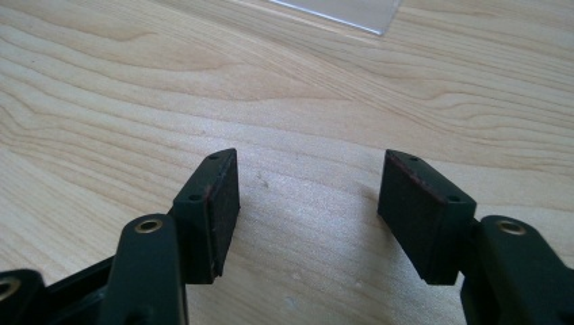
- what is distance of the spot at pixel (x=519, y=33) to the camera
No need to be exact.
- around 6 in
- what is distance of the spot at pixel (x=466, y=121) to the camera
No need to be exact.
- around 5 in
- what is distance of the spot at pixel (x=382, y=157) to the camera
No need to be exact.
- around 5 in
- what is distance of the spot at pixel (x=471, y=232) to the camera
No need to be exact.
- around 3 in
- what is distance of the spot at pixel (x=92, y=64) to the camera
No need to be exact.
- around 6 in
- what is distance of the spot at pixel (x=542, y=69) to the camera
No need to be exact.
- around 6 in
